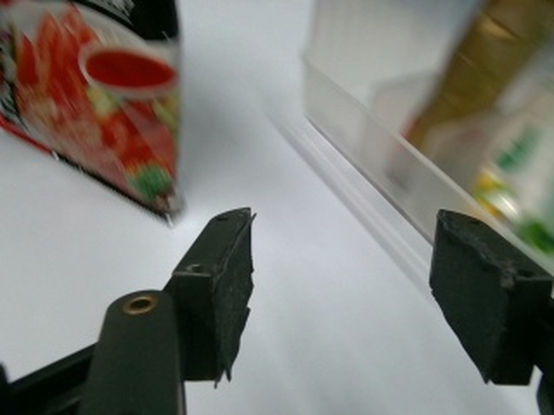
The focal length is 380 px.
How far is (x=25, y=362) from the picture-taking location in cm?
17.2

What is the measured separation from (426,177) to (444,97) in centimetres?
4.4

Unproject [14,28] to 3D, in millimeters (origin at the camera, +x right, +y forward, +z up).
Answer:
(-138, 208, 95)

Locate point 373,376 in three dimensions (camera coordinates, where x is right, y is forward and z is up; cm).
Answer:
(4.4, 16.8, -7.7)

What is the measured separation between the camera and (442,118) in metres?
0.199

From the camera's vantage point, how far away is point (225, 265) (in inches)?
2.97

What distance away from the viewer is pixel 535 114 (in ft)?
0.561

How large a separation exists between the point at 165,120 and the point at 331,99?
0.111m

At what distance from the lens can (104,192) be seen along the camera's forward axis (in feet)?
0.799

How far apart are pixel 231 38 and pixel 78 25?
0.238m

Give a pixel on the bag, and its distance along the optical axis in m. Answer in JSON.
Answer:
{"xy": [96, 95], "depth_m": 0.200}

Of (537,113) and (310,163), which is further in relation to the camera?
(310,163)

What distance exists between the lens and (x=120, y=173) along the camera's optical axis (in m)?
0.223

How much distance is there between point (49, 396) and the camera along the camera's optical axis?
64 mm

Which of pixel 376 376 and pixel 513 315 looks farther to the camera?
pixel 376 376

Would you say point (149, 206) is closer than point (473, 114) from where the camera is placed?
No

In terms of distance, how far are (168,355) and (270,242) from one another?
164 mm

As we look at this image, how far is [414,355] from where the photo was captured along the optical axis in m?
0.175
